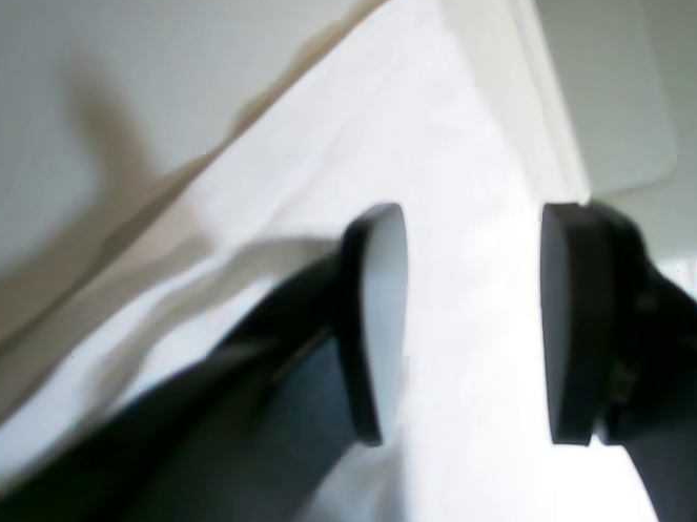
pixel (61, 47) depth estimate - 19.8cm.
real distance pixel (62, 321) to the white cloth located at (453, 327) - 19.9cm.
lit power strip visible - No.
